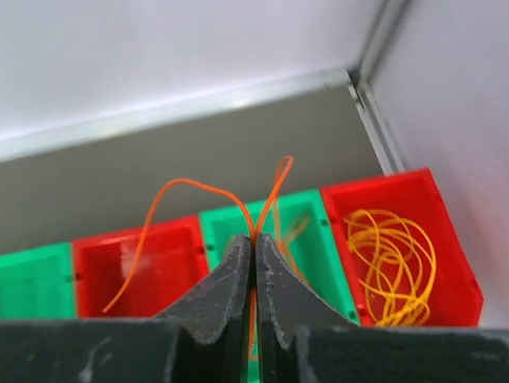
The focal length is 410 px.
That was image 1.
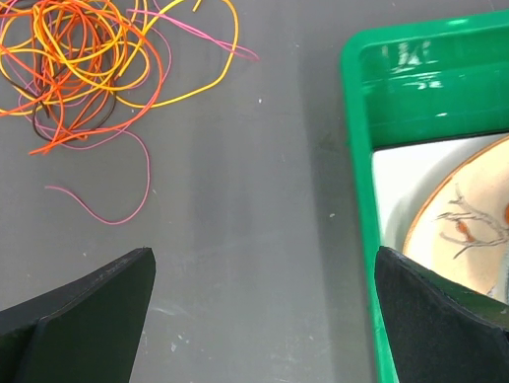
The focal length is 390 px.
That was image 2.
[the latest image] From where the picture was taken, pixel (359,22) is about 30.3 centimetres away.
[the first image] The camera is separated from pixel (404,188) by 43.1 centimetres.
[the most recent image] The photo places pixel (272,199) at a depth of 30.4 centimetres.
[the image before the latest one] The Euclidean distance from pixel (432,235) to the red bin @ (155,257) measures 30.1 centimetres.
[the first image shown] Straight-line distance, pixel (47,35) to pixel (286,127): 28.3 centimetres.
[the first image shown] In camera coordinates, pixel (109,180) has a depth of 49.4 centimetres.
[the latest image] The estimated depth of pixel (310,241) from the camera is 30.0 centimetres.
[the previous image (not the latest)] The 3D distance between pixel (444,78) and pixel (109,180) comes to 39.6 centimetres.
